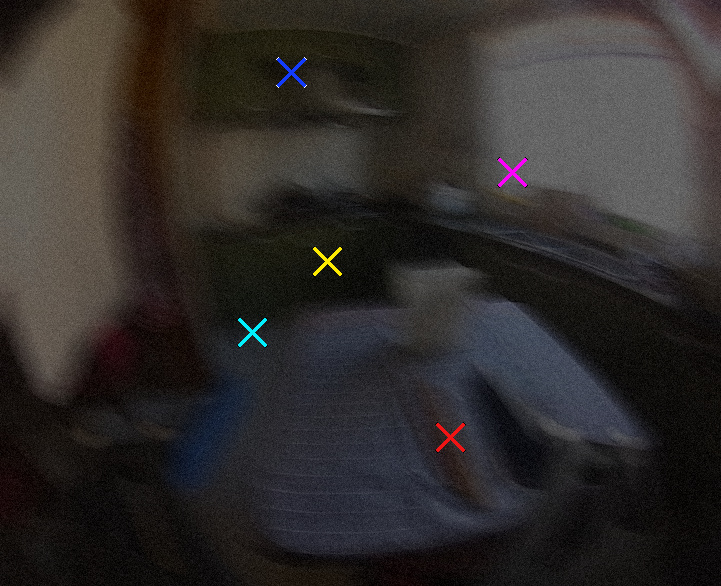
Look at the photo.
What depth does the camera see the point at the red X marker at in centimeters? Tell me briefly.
Roughly 33 centimeters.
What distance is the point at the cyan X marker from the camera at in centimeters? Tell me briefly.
Roughly 196 centimeters.
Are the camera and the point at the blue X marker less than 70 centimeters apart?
nope
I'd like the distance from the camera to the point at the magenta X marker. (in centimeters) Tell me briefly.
About 155 centimeters from the camera.
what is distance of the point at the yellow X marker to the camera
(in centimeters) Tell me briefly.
About 199 centimeters from the camera.
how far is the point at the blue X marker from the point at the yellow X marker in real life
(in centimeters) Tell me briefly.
About 161 centimeters.
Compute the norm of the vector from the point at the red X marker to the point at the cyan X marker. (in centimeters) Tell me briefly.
Around 187 centimeters.
